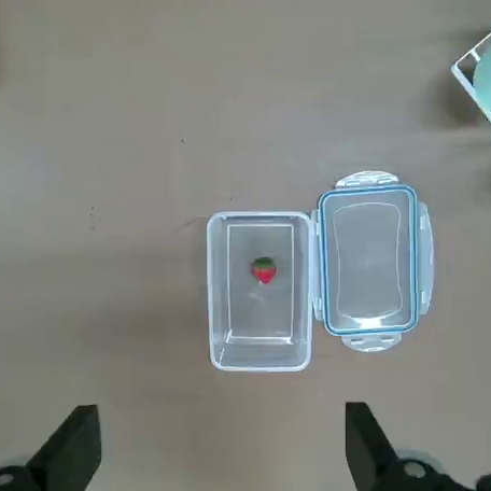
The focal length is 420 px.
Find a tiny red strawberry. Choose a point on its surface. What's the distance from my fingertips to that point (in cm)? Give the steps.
Where the fingertips would meet: at (226, 406), depth ≈ 15.6 cm
Tiny red strawberry: at (264, 270), depth ≈ 55.4 cm
Forward = object depth − fingertip depth = 55.4 − 15.6 = 39.8 cm
Right of the fingertips ≈ 2.9 cm
Down from the fingertips ≈ -4.1 cm
Total distance = √(forward² + right² + down²) = √(39.8² + 2.9² + (-4.1)²) = 40.1 cm
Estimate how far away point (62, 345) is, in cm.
60.7
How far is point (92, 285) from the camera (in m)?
0.591
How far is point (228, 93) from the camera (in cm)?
54.2
